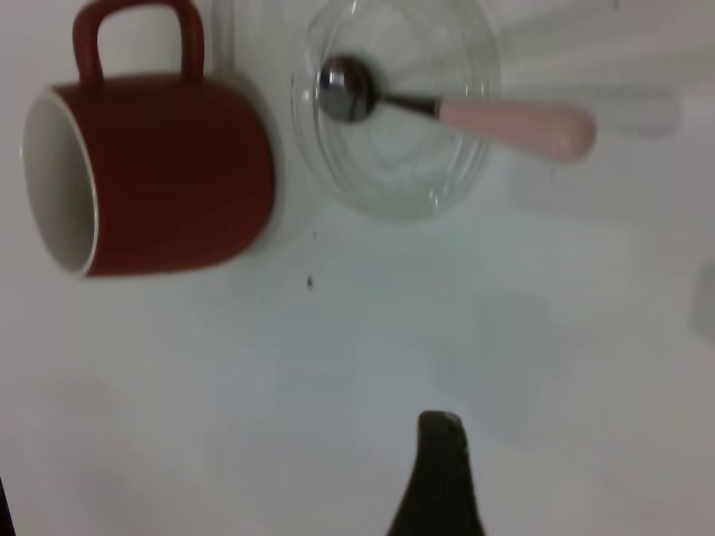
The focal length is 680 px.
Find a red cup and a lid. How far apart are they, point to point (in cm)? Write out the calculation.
Red cup: pixel (169, 173), depth: about 27.6 cm
Lid: pixel (391, 184), depth: about 26.8 cm
Offset in the image plane: about 9.0 cm
Depth offset = 27.6 - 26.8 = 0.8 cm
Total distance = sqrt(offset in the image plane^2 + depth offset^2) = sqrt(9.0^2 + 0.8^2) = 9.0 cm
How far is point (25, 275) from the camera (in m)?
0.61
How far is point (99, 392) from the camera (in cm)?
53.3
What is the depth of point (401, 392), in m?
0.29
